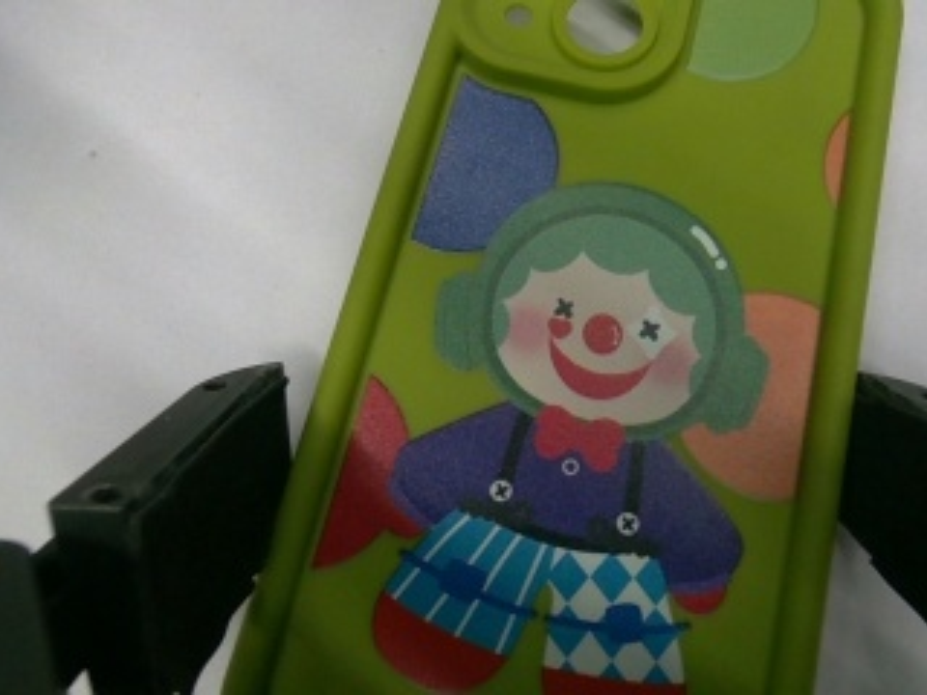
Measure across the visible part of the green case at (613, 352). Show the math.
Physical size ~ 7.2 cm
Endpoints: (344, 318), (852, 384)
Size in pixels = sqrt((852 - 344)**2 + (384 - 318)**2) = 512 px
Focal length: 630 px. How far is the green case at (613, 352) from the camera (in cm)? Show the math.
Distance from the camera = focal length * physical size / size in pixels = 630 * 7.2 / 512 = 8.9 cm
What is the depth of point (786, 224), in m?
0.096
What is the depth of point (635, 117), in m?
0.101
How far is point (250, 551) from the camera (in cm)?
7.4
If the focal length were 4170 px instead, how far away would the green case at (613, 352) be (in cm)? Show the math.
Distance from the camera = focal length * physical size / size in pixels = 4170 * 7.2 / 512 = 58.6 cm
